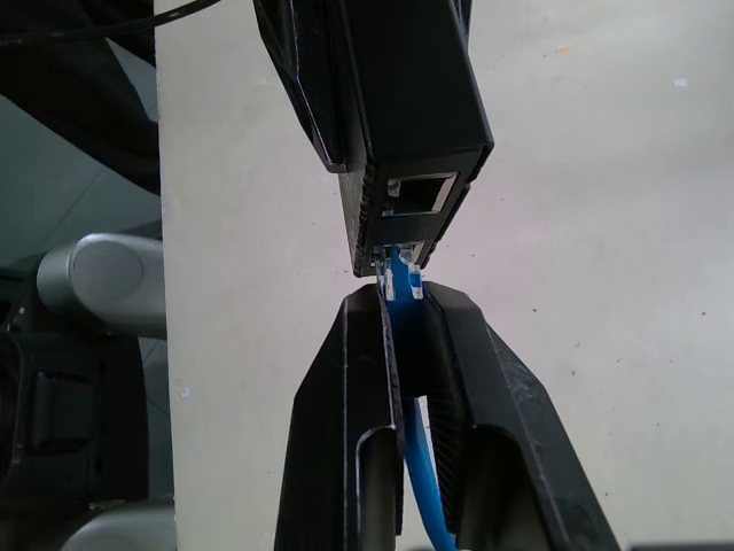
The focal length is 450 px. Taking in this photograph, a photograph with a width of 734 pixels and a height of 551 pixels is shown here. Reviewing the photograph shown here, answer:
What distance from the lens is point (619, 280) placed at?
20.7 centimetres

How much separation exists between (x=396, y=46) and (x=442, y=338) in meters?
0.047

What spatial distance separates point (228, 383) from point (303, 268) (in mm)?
68

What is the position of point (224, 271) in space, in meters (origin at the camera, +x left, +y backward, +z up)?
(0.073, -0.242, 0.002)

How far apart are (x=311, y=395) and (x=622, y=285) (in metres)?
0.190

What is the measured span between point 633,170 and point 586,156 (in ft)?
0.076

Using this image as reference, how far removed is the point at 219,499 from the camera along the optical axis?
0.206 meters

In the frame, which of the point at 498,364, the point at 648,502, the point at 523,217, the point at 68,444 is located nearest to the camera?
the point at 498,364

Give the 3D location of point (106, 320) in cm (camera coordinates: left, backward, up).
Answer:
(22.4, -39.5, -4.0)

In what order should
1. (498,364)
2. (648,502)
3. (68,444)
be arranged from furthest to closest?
1. (68,444)
2. (648,502)
3. (498,364)

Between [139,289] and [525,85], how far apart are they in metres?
0.338

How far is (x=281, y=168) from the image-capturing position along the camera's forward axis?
25.7 cm

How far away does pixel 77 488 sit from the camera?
350mm

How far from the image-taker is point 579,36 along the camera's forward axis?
0.847ft

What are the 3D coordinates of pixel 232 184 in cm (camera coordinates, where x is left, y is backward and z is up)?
(7.4, -25.9, 5.2)

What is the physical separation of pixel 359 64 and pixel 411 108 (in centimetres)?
1.1

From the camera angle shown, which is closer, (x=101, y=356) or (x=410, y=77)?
(x=410, y=77)

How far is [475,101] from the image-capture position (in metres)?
0.069

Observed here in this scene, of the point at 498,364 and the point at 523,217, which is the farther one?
the point at 523,217

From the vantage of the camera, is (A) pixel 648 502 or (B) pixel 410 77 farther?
(A) pixel 648 502

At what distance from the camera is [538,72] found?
0.835 feet

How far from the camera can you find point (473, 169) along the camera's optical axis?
0.073 m

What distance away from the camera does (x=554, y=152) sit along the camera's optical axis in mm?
235
